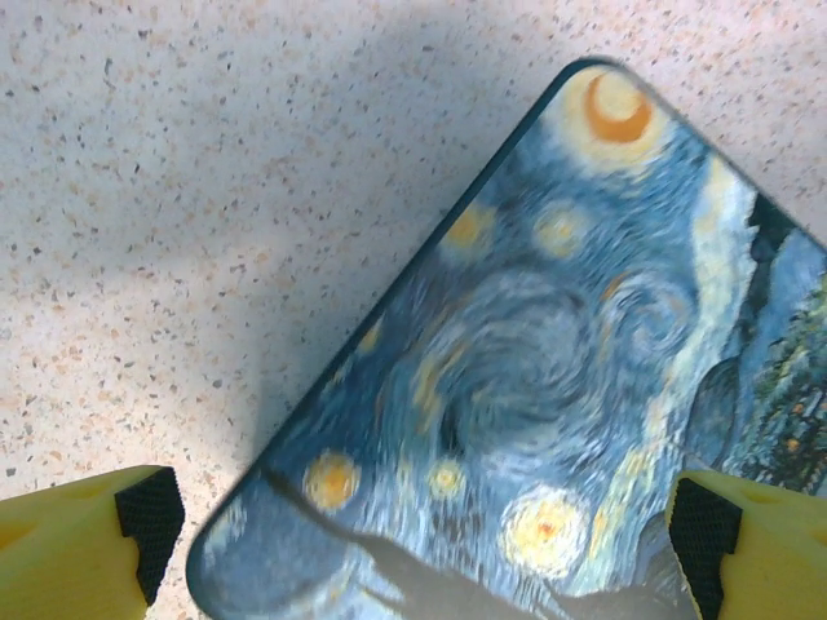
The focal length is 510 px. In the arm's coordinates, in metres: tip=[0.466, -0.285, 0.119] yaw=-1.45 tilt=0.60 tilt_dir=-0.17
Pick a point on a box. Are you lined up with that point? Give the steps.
Box: pixel (543, 362)
Where the gripper would land if lowered straight down: (397, 463)
Gap right in the image ≈ 0.037 m
Gap up in the image ≈ 0.025 m
Image right, in the arm's axes = (cos(yaw), sin(yaw)) = (cos(-1.45), sin(-1.45)) = (0.121, -0.993)
Image up, in the arm's axes = (-sin(yaw), cos(yaw)) = (0.993, 0.121)
Move = gap right * image right + gap up * image up = 0.037 * (0.121, -0.993) + 0.025 * (0.993, 0.121) = (0.029, -0.034) m
Goal = tip + move = (0.466, -0.285) + (0.029, -0.034) = (0.495, -0.319) m
Distance to move = sqrt(0.029^2 + (-0.034)^2) = 0.045 m
Lined up (within 0.02 m)? 0.045 >= 0.02, so no
